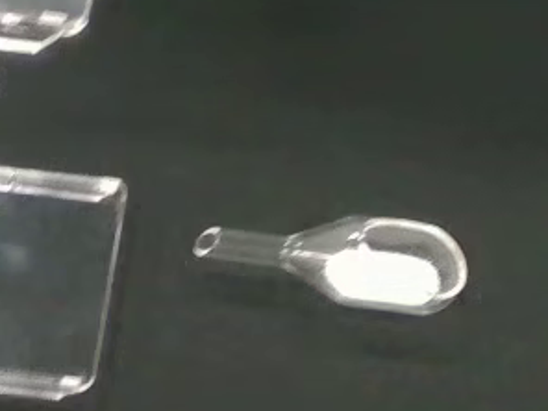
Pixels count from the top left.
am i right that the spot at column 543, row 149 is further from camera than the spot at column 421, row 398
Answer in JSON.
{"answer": true}

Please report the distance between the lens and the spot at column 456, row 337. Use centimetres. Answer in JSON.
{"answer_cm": 45.3}

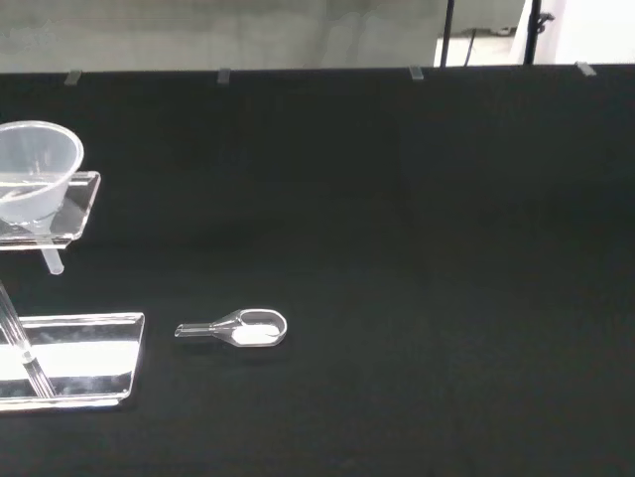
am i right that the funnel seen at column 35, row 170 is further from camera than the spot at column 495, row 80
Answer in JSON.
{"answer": false}

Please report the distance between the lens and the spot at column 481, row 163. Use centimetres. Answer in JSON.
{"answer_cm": 81.5}

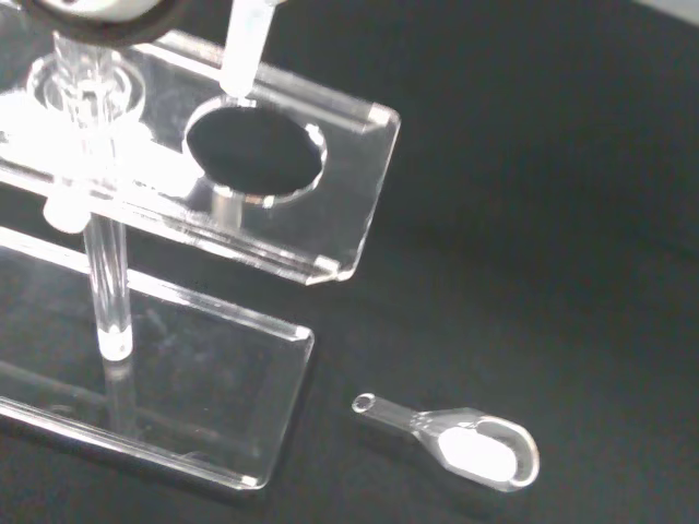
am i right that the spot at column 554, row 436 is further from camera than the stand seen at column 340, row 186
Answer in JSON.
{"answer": true}

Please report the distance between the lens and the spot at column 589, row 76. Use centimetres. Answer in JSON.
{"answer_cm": 61.2}

